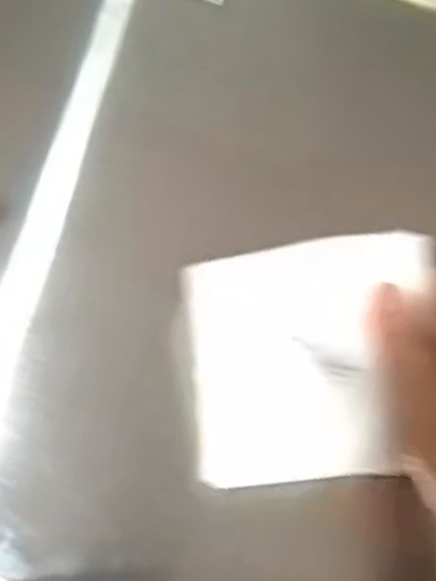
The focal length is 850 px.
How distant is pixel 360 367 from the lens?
427mm

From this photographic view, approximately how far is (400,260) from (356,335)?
0.042 metres

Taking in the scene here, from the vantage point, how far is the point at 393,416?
42.1 cm

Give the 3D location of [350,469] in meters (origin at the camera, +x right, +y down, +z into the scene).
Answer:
(0.064, 0.088, 0.421)

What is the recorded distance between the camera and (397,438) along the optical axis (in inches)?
16.46

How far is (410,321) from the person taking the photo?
1.394 ft

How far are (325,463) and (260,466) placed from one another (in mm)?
33

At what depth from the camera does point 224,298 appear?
447 mm

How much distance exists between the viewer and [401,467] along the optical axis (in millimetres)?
415

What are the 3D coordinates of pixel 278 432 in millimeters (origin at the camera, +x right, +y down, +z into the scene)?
(30, 73, 433)

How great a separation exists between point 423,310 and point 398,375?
0.111 feet

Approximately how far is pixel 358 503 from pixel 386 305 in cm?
25.7

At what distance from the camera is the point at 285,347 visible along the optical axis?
1.438 feet

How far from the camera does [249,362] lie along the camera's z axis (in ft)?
1.449

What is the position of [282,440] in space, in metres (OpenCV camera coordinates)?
(0.032, 0.077, 0.432)

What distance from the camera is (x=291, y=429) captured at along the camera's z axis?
1.416 ft
